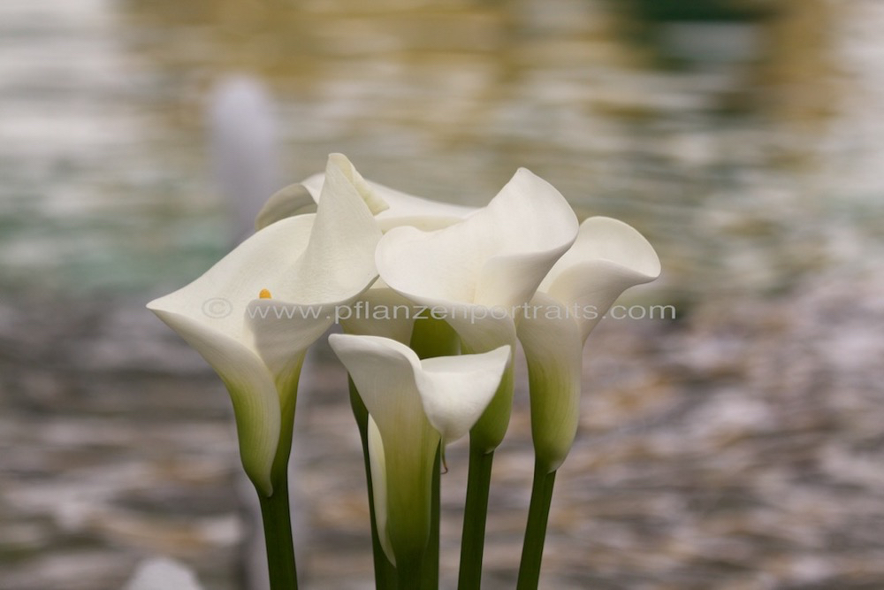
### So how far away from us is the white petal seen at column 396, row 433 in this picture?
approx. 0.594 m

